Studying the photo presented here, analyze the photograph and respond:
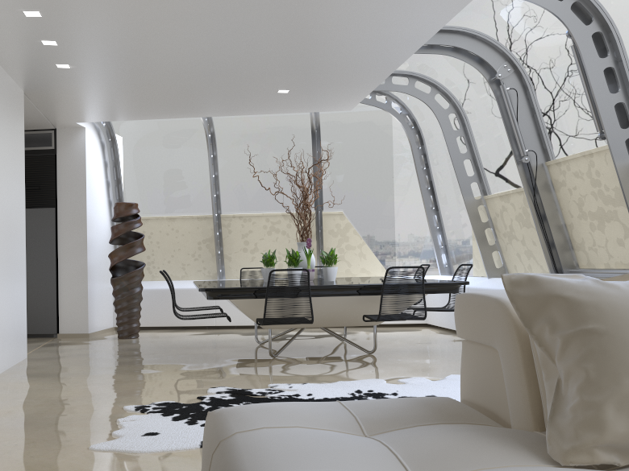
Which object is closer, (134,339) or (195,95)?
(195,95)

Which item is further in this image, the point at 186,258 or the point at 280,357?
the point at 186,258

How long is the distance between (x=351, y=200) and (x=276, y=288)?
4618 millimetres

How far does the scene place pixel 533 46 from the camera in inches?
270

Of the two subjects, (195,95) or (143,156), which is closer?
(195,95)

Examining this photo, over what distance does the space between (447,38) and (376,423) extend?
18.8 ft

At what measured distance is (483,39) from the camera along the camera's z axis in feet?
23.8

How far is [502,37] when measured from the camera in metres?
7.07

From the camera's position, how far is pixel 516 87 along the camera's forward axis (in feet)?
24.0

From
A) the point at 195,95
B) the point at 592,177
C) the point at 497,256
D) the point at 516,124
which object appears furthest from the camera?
the point at 497,256

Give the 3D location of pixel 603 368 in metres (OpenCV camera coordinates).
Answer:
(0.70, 0.32, 1.76)

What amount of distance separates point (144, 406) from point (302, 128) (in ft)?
20.8

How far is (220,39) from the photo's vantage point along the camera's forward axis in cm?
616

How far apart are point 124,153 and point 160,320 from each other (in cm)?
259

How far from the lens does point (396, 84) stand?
9.29 m

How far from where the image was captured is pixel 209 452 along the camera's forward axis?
6.86 feet

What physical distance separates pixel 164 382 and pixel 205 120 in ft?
16.8

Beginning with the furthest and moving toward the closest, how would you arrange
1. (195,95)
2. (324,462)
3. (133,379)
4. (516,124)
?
(195,95)
(516,124)
(133,379)
(324,462)

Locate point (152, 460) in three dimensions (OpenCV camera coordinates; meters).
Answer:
(-0.80, 1.11, 3.47)

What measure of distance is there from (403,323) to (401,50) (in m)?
4.78

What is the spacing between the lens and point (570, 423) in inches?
68.9

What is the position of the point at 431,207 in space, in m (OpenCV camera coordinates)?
(1.71, -0.42, 10.66)

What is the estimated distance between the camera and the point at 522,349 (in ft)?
6.98
